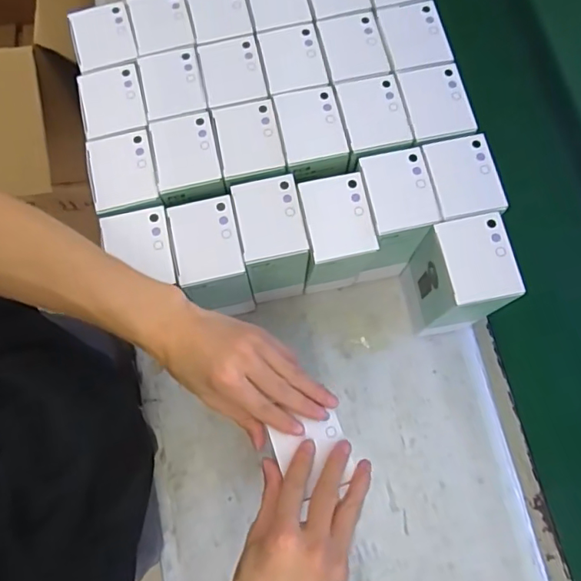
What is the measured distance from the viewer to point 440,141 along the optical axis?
19.87 inches

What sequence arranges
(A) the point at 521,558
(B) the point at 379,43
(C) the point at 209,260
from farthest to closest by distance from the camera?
(A) the point at 521,558
(B) the point at 379,43
(C) the point at 209,260

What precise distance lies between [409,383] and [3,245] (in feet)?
1.521

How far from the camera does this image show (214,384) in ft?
1.308

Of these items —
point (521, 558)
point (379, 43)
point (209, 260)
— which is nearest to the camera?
point (209, 260)

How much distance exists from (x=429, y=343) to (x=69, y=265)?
0.434 meters

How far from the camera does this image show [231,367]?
0.391m

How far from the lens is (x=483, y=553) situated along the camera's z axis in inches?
23.43

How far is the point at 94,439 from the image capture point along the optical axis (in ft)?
1.426

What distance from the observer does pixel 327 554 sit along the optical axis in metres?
0.363

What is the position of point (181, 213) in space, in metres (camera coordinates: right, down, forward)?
(-0.104, -0.074, 0.496)

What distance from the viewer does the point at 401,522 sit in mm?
605

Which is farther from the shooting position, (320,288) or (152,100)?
(320,288)

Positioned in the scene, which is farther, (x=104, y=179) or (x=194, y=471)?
(x=194, y=471)

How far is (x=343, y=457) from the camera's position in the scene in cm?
42.5

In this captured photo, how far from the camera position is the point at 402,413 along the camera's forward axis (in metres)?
0.628

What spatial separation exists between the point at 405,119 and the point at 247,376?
0.974 feet

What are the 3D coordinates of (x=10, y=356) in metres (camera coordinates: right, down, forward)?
(-0.222, 0.053, 0.412)

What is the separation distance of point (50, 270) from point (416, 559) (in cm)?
49.5

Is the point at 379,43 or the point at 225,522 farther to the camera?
the point at 225,522

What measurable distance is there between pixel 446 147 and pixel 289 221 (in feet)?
0.551

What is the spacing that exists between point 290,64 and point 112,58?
19.0 cm

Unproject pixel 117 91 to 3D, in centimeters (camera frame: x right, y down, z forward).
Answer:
(-18.0, -20.8, 53.3)
